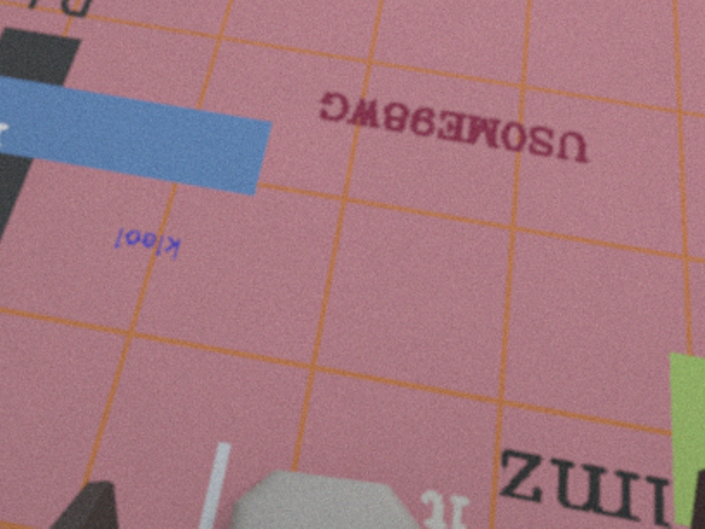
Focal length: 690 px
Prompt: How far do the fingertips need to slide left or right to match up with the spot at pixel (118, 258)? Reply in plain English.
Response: Probably 2.1 inches to the left.

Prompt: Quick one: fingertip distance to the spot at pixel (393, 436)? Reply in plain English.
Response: Something like 1.3 inches.

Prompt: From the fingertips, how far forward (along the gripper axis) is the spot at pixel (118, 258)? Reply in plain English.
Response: Approximately 2.1 inches.

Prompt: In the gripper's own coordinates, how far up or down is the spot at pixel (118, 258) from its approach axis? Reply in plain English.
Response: Just 0.8 inches up.

